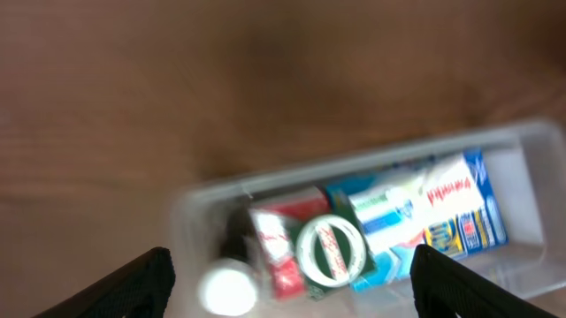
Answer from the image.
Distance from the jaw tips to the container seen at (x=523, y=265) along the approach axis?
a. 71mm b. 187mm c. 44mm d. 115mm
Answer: d
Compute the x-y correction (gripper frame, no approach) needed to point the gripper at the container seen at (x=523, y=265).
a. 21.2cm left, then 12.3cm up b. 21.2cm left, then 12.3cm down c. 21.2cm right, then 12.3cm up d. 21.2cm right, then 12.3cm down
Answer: d
